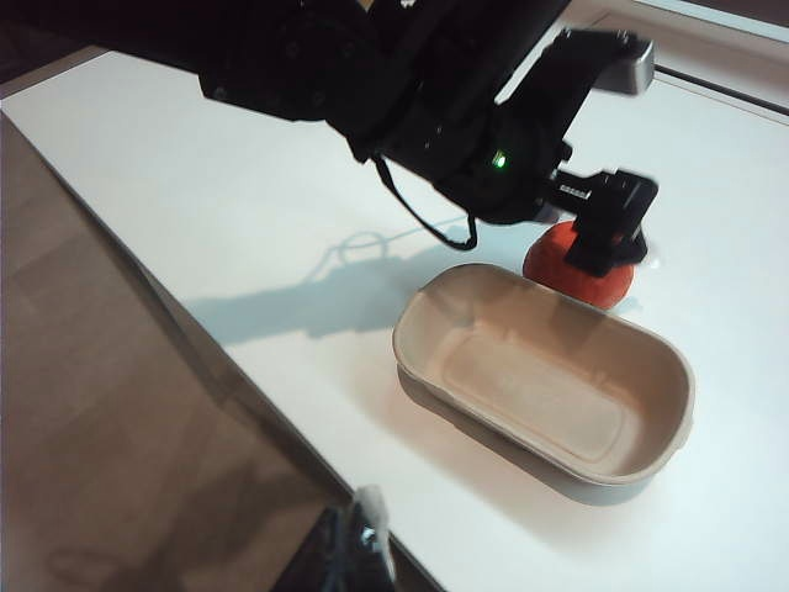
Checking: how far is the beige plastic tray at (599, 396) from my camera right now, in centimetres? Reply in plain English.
Close to 39.0 centimeters.
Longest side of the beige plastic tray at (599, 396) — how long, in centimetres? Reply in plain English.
Roughly 19.0 centimeters at its longest.
